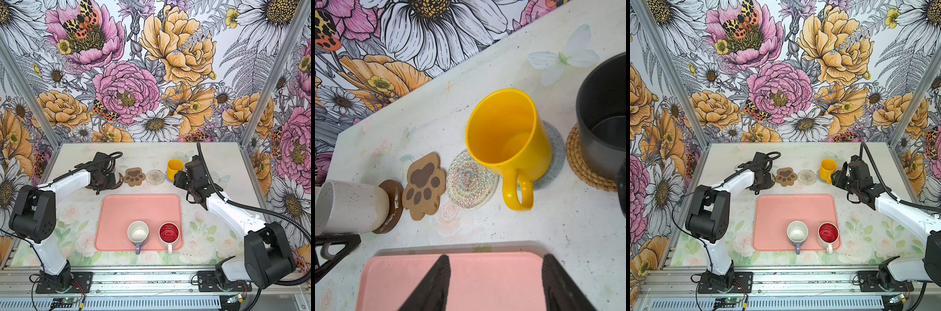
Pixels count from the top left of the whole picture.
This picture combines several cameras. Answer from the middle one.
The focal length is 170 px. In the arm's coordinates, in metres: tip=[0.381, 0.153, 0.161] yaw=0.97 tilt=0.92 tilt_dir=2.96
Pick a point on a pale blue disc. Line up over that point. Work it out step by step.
Pale blue disc: at (555, 161)
Spot straight below the gripper: (550, 244)
Gap right in the image ≈ 0.020 m
Gap up in the image ≈ 0.098 m
Image right, in the arm's axes = (cos(yaw), sin(yaw)) = (cos(0.97), sin(0.97)) = (0.565, 0.825)
Image up, in the arm's axes = (-sin(yaw), cos(yaw)) = (-0.825, 0.565)
Move = gap right × image right + gap up × image up = 0.020 × (0.565, 0.825) + 0.098 × (-0.825, 0.565) = (-0.070, 0.072) m
Goal = tip + move = (0.381, 0.153) + (-0.070, 0.072) = (0.311, 0.225) m
Distance to move = √((-0.070)² + 0.072²) = 0.100 m
Lined up before moving (within 0.02 m)? 0.100 ≥ 0.02, so no
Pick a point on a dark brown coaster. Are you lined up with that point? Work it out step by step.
Dark brown coaster: at (392, 207)
Spot straight below the gripper: (550, 244)
Gap right in the image ≈ -0.312 m
Gap up in the image ≈ 0.061 m
Image right, in the arm's axes = (cos(yaw), sin(yaw)) = (cos(0.97), sin(0.97)) = (0.565, 0.825)
Image up, in the arm's axes = (-sin(yaw), cos(yaw)) = (-0.825, 0.565)
Move = gap right × image right + gap up × image up = -0.312 × (0.565, 0.825) + 0.061 × (-0.825, 0.565) = (-0.227, -0.223) m
Goal = tip + move = (0.381, 0.153) + (-0.227, -0.223) = (0.154, -0.070) m
Distance to move = √((-0.227)² + (-0.223)²) = 0.318 m
Lined up (within 0.02 m)? 0.318 ≥ 0.02, so no
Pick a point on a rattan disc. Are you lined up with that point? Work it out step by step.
Rattan disc: at (585, 172)
Spot straight below the gripper: (550, 244)
Gap right in the image ≈ 0.054 m
Gap up in the image ≈ 0.079 m
Image right, in the arm's axes = (cos(yaw), sin(yaw)) = (cos(0.97), sin(0.97)) = (0.565, 0.825)
Image up, in the arm's axes = (-sin(yaw), cos(yaw)) = (-0.825, 0.565)
Move = gap right × image right + gap up × image up = 0.054 × (0.565, 0.825) + 0.079 × (-0.825, 0.565) = (-0.035, 0.089) m
Goal = tip + move = (0.381, 0.153) + (-0.035, 0.089) = (0.346, 0.242) m
Distance to move = √((-0.035)² + 0.089²) = 0.096 m
Lined up (within 0.02 m)? 0.096 ≥ 0.02, so no
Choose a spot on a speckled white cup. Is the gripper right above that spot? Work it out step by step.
Speckled white cup: at (351, 207)
Spot straight below the gripper: (550, 244)
Gap right in the image ≈ -0.304 m
Gap up in the image ≈ 0.053 m
Image right, in the arm's axes = (cos(yaw), sin(yaw)) = (cos(0.97), sin(0.97)) = (0.565, 0.825)
Image up, in the arm's axes = (-sin(yaw), cos(yaw)) = (-0.825, 0.565)
Move = gap right × image right + gap up × image up = -0.304 × (0.565, 0.825) + 0.053 × (-0.825, 0.565) = (-0.215, -0.221) m
Goal = tip + move = (0.381, 0.153) + (-0.215, -0.221) = (0.166, -0.068) m
Distance to move = √((-0.215)² + (-0.221)²) = 0.308 m
Lined up (within 0.02 m)? 0.308 ≥ 0.02, so no
